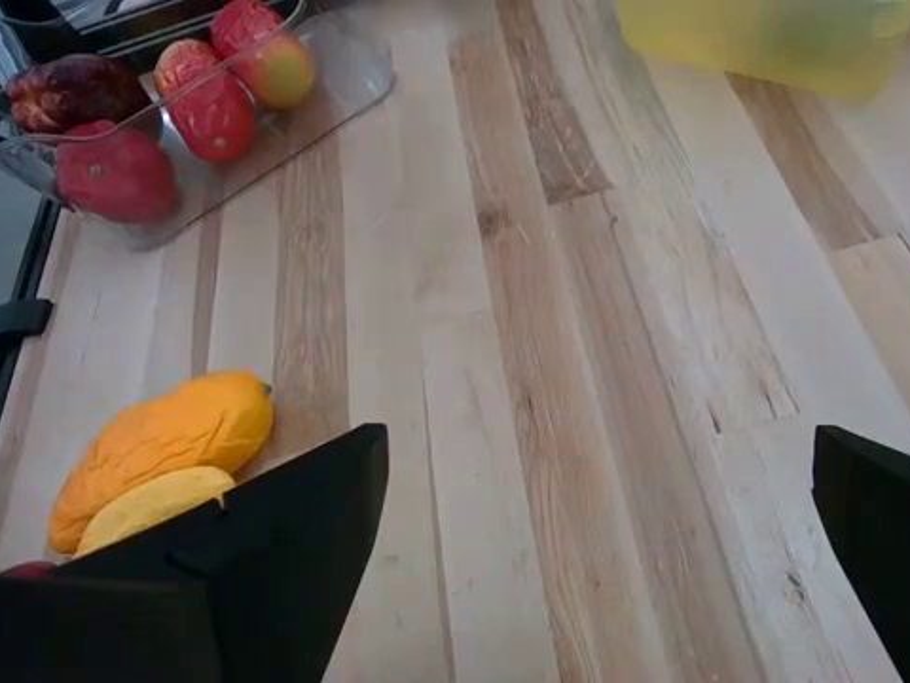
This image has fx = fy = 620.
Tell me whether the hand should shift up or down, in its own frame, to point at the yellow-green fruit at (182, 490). down
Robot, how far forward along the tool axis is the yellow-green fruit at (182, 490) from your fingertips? 14.1 centimetres
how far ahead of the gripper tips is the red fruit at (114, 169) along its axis 30.5 centimetres
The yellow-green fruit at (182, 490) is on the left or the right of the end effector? left
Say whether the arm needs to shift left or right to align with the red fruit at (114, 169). left
